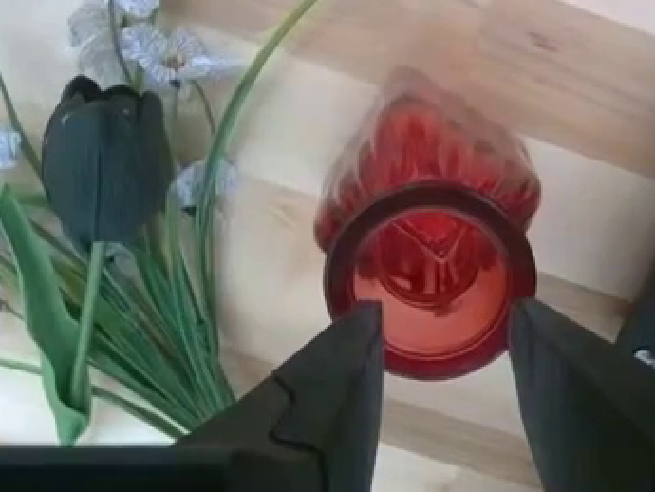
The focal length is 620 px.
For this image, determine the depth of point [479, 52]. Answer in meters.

approx. 0.196 m

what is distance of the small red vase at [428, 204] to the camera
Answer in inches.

approx. 5.1 in

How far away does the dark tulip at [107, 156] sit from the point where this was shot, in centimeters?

approx. 17.4 cm

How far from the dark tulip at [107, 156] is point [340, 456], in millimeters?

approx. 133 mm

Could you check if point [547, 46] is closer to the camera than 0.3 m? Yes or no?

yes

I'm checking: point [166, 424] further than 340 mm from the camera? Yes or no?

no

